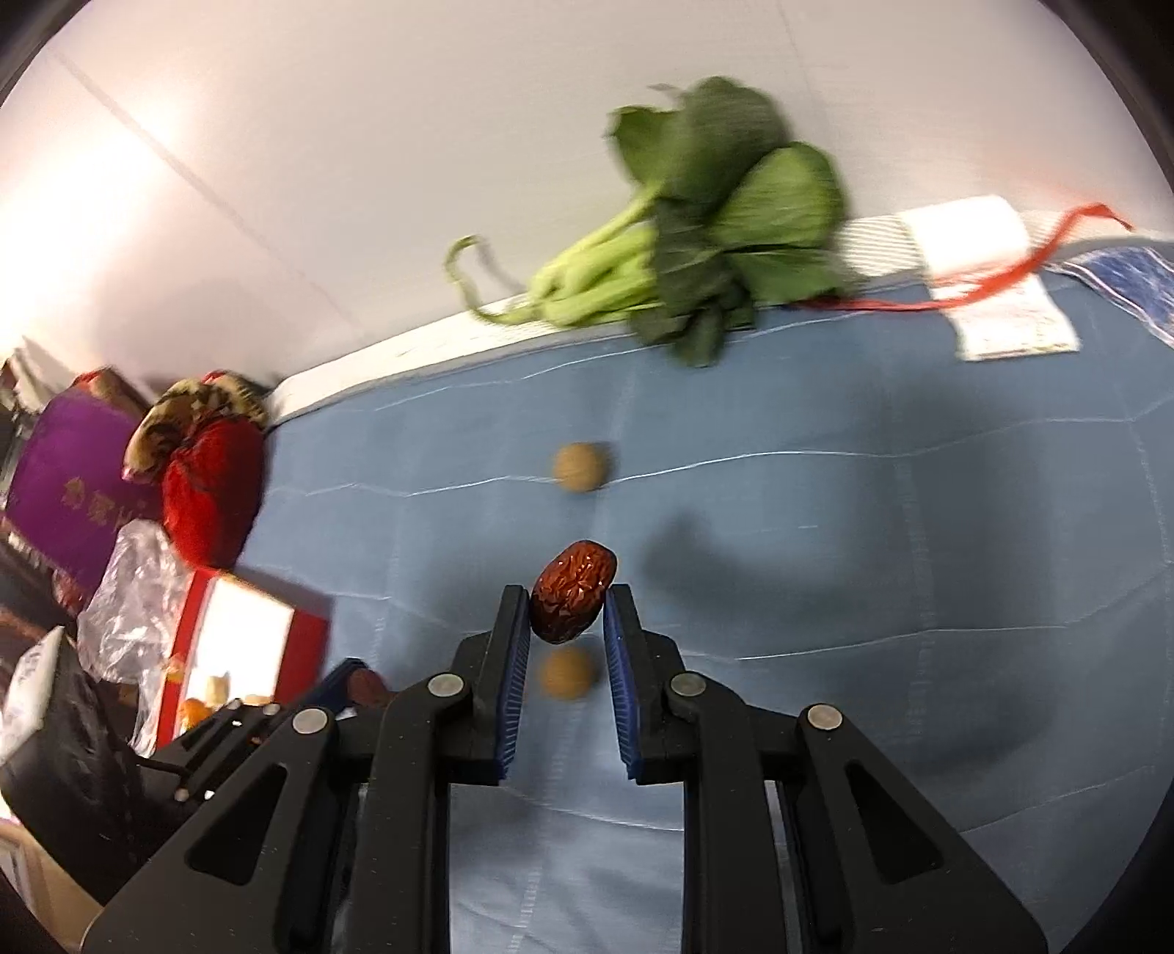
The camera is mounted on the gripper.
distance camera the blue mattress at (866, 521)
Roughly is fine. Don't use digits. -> thirteen centimetres
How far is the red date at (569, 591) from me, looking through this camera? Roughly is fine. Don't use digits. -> twelve centimetres
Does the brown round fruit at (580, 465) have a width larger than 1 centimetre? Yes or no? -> yes
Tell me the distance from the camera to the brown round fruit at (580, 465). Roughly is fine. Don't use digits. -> nineteen centimetres
